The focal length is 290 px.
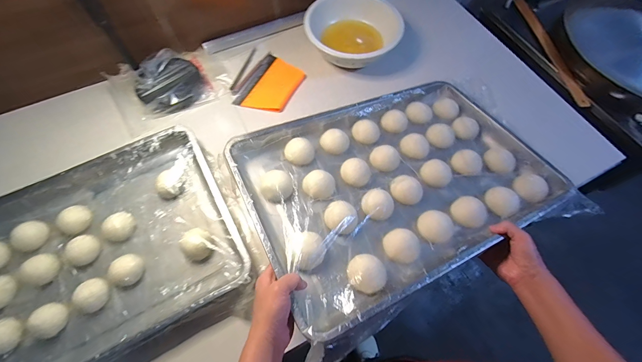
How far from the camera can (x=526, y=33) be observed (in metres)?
1.05

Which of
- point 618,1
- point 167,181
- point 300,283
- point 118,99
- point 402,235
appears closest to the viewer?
point 300,283

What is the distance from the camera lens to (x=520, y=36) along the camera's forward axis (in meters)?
1.05

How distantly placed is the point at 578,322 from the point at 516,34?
103.1cm

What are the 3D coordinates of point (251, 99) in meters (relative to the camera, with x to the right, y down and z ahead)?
(-0.182, -0.214, 0.769)

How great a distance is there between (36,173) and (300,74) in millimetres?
675

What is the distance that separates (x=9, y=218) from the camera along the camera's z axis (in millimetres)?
615

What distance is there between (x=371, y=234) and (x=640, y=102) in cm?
100.3

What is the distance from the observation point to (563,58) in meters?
0.96

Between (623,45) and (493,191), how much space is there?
845 mm

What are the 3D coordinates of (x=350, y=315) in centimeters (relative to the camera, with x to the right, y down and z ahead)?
(4.2, 19.2, 41.6)

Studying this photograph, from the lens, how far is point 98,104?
2.516 ft

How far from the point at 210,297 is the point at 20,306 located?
1.226 feet

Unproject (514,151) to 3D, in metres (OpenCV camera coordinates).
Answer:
(0.433, -0.065, 0.653)

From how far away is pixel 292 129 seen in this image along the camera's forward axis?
61.4 centimetres

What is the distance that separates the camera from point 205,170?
62.7 centimetres

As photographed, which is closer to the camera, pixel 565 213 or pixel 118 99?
pixel 565 213

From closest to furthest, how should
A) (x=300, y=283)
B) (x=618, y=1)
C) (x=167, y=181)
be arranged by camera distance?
1. (x=300, y=283)
2. (x=167, y=181)
3. (x=618, y=1)

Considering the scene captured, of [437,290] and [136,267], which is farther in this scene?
[437,290]

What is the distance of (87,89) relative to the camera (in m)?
0.79

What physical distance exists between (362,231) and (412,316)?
1058 mm

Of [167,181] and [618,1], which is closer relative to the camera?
[167,181]

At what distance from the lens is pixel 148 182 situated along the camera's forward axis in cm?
65.0
